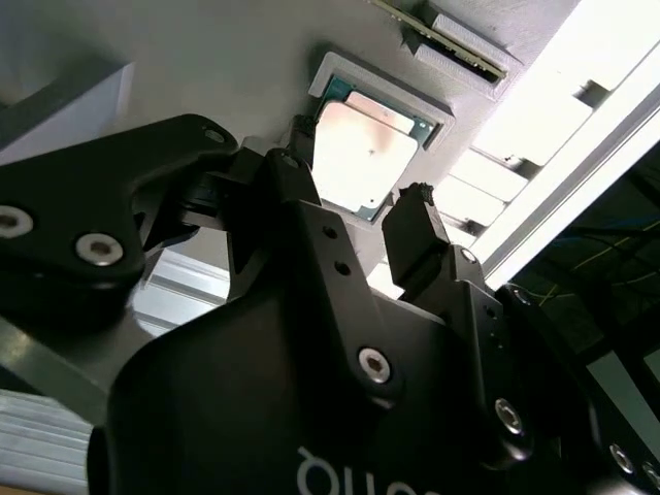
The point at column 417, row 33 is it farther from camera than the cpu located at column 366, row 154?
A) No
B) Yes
A
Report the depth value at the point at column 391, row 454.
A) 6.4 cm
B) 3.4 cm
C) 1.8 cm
A
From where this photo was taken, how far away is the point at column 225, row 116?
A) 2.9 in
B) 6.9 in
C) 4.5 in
B
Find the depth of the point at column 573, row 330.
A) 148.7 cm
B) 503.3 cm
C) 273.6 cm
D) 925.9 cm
A
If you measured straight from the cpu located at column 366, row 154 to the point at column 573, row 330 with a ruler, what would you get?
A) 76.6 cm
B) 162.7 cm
B
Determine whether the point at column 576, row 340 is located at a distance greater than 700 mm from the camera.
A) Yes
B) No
A
